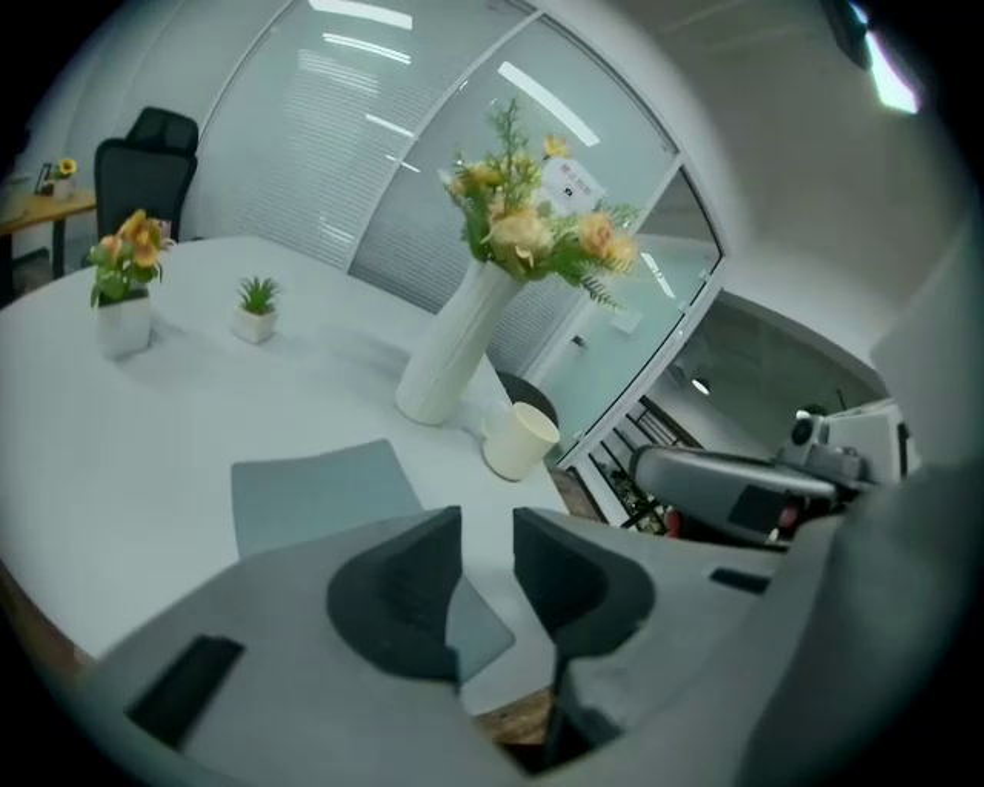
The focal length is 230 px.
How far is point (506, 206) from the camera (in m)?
0.19
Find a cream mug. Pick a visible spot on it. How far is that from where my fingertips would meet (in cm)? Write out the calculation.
Where the fingertips would meet: at (505, 499), depth ≈ 11.0 cm
Cream mug: at (517, 432), depth ≈ 30.7 cm
Forward = object depth - fingertip depth = 30.7 - 11.0 = 19.7 cm
Right of the fingertips ≈ 3.0 cm
Down from the fingertips ≈ 0.0 cm
Total distance = √(forward² + right² + down²) = √(19.7² + 3.0² + 0.0²) = 19.9 cm
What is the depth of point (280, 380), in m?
0.23
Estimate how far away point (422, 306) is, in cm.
102.4
